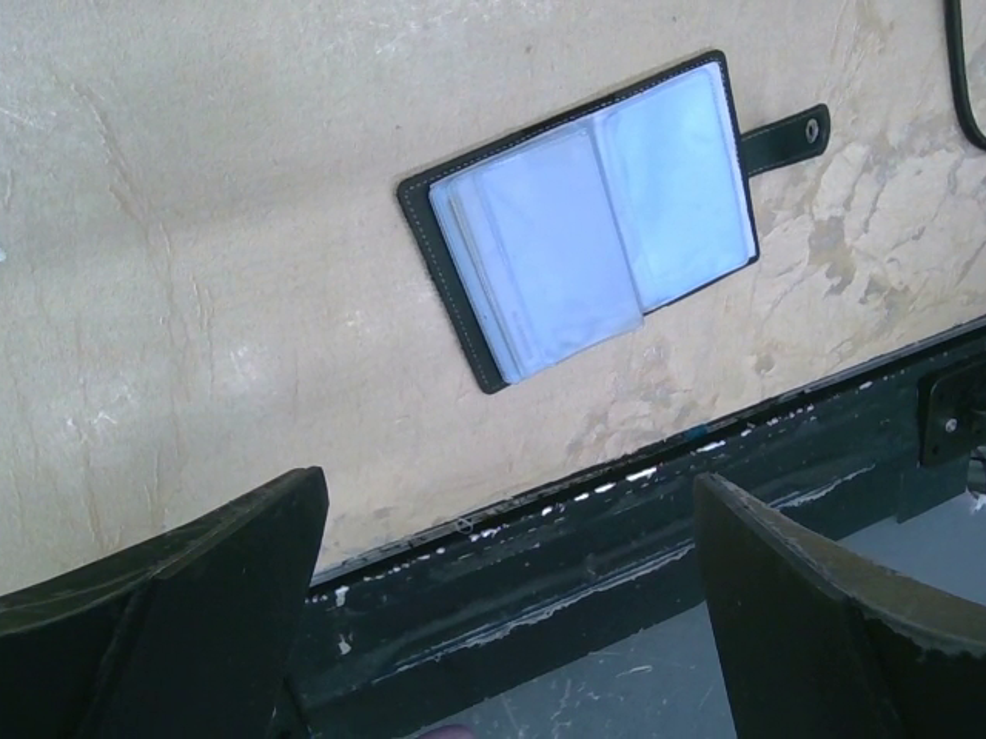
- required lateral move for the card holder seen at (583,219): Right.
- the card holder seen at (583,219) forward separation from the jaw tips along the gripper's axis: 162 mm.
